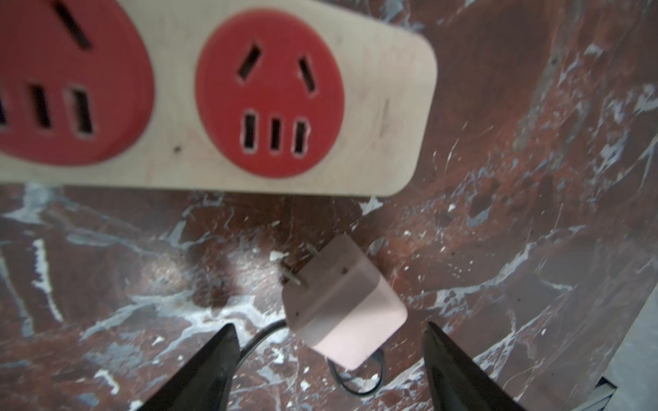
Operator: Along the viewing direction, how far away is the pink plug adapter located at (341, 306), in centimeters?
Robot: 9.4
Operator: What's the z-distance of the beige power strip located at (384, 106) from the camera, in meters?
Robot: 0.069
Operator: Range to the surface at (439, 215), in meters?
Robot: 0.130
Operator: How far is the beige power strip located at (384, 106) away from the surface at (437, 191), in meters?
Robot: 0.072
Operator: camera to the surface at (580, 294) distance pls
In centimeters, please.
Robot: 22.0
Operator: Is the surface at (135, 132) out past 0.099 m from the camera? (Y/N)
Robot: N
